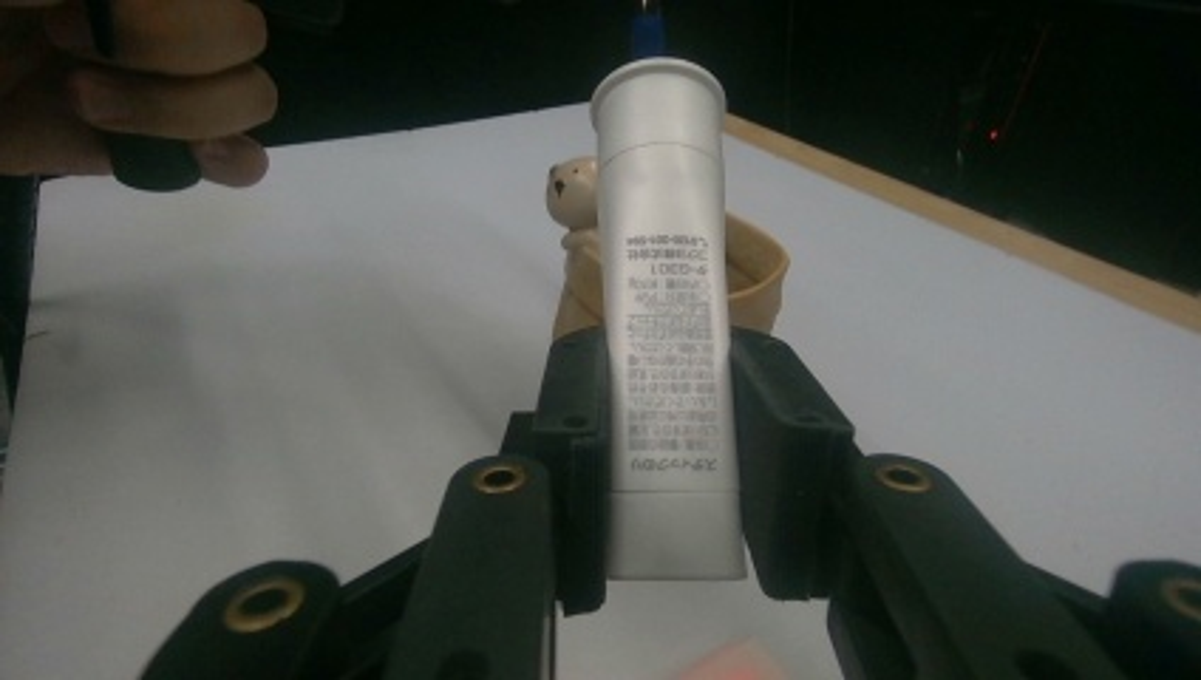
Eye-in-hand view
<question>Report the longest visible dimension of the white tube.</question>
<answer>7.7 cm.</answer>
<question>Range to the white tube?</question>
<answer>9.5 cm.</answer>
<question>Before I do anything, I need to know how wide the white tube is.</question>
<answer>1.7 cm.</answer>
